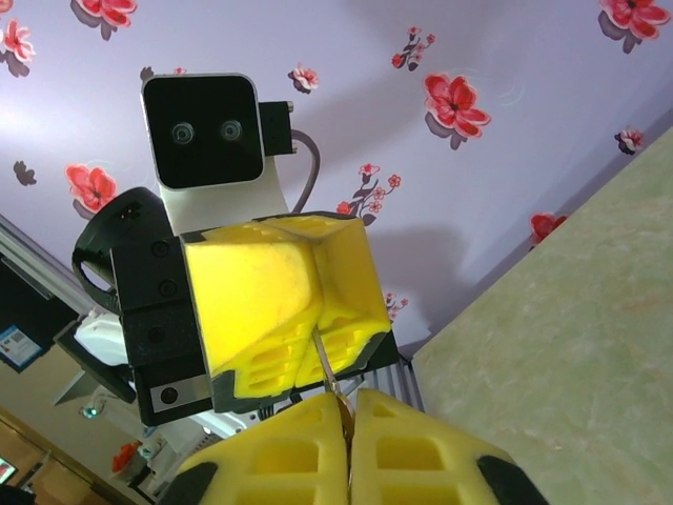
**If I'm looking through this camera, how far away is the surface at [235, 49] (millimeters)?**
~621 millimeters

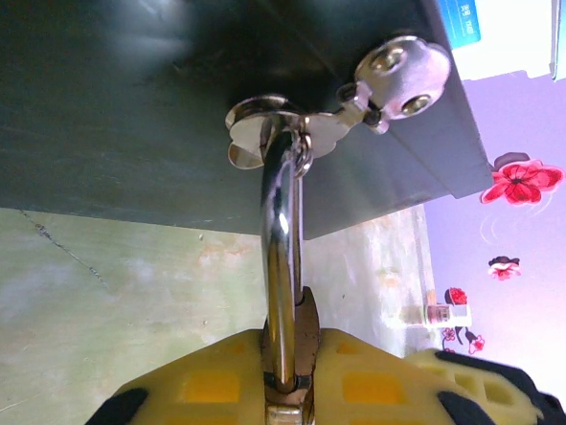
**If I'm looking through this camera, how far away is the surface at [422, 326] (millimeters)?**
~464 millimeters

